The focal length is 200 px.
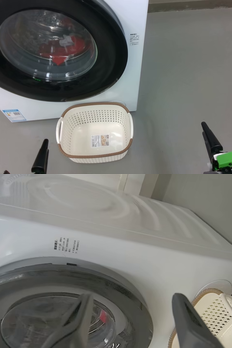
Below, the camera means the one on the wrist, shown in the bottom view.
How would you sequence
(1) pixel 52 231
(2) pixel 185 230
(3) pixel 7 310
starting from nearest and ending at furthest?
(1) pixel 52 231
(3) pixel 7 310
(2) pixel 185 230

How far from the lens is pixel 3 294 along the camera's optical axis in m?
0.429

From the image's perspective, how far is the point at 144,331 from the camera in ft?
1.781

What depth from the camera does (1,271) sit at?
425mm

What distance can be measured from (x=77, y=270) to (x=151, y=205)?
0.479 m

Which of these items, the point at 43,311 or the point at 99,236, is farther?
the point at 43,311

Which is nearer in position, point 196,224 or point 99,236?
point 99,236

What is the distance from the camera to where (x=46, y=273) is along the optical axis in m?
0.404

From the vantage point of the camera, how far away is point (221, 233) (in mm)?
692

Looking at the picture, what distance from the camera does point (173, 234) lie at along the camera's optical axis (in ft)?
1.797

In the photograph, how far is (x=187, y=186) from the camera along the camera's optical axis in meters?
1.003

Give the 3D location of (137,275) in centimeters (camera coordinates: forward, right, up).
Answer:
(48.9, 5.2, -3.6)

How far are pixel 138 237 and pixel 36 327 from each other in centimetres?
42.4

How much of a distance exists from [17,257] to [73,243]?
123 millimetres

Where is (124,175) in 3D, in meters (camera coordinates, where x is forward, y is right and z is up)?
(1.354, 0.055, 0.550)

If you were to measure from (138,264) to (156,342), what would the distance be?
329 millimetres

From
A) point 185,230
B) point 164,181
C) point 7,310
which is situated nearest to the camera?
point 7,310

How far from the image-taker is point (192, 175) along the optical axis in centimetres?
97.6

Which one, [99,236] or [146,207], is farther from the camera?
[146,207]

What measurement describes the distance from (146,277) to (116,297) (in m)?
0.094

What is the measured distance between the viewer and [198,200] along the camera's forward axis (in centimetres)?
88.4

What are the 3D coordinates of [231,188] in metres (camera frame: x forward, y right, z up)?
(0.695, 0.398, 0.250)

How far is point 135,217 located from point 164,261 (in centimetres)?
17.9
